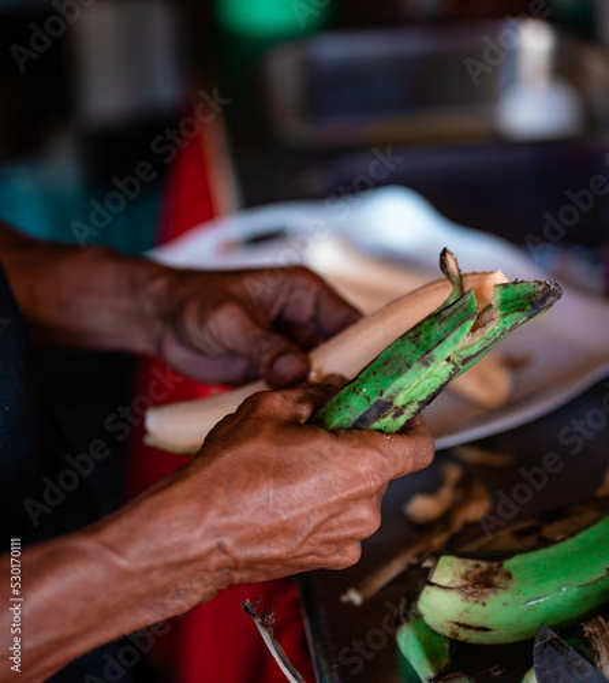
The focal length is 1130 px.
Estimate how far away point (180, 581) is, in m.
0.484
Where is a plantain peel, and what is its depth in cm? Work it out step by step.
Pixel: (434, 353)
Opposite edges: (331, 429), (546, 282)
Size in the image = sqrt((546 - 331)**2 + (429 - 282)**2) = 260 px
True size ~ 11.5 cm
Distance from the camera = focal length * true size / size in the image = 1130 * 11.5 / 260 = 50.0 cm
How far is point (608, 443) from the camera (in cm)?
70.6
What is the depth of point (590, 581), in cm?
51.5
